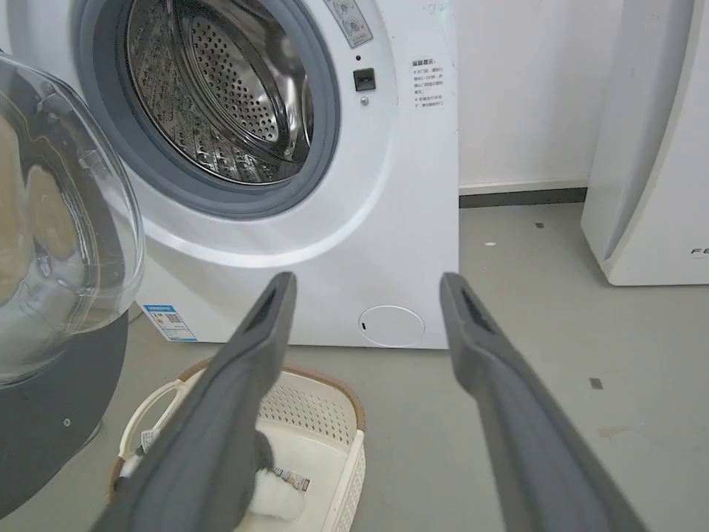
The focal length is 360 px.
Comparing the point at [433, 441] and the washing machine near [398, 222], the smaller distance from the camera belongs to the washing machine near [398, 222].
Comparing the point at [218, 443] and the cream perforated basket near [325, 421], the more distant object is the cream perforated basket near [325, 421].
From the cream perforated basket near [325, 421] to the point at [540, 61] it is 82.7cm.
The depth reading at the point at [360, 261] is 54.2cm.
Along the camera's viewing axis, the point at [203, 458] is 6.2cm out.
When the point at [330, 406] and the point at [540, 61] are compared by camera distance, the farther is the point at [540, 61].
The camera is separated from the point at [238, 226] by 56.5cm.
